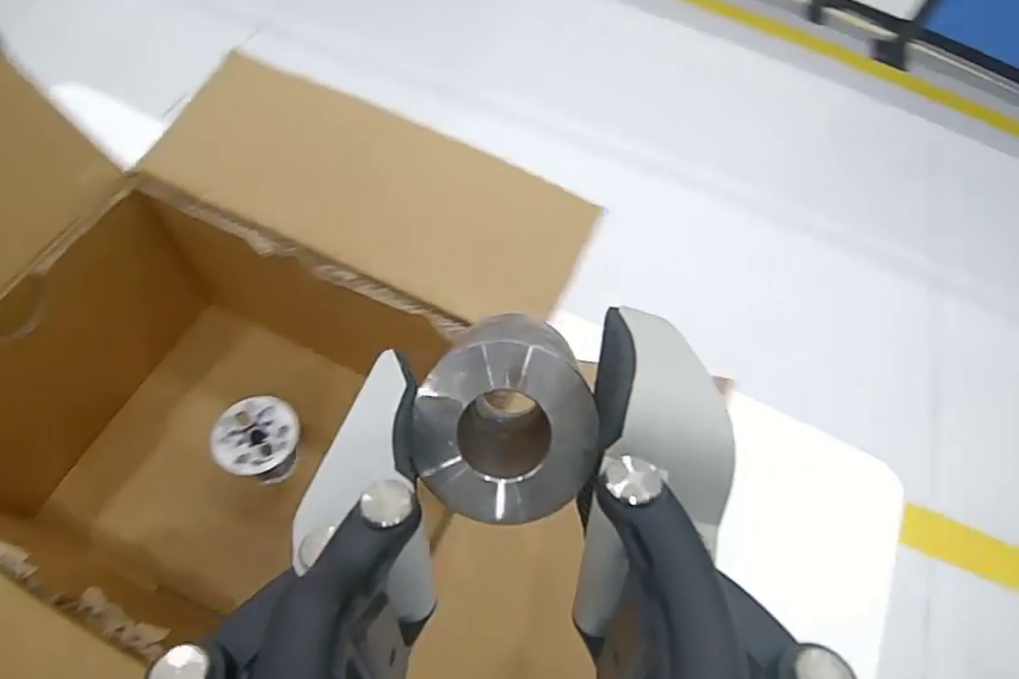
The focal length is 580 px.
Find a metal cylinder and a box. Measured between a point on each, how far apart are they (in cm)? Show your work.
Metal cylinder: at (510, 371), depth ≈ 11.1 cm
Box: at (22, 332), depth ≈ 34.9 cm
Offset in the image plane ≈ 31.8 cm
Depth offset = 34.9 - 11.1 = 23.8 cm
Straight-line distance = √(offset in the image plane² + depth offset²) = √(31.8² + 23.8²) = 39.7 cm
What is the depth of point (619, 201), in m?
1.478
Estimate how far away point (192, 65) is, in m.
1.471
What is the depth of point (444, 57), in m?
1.652
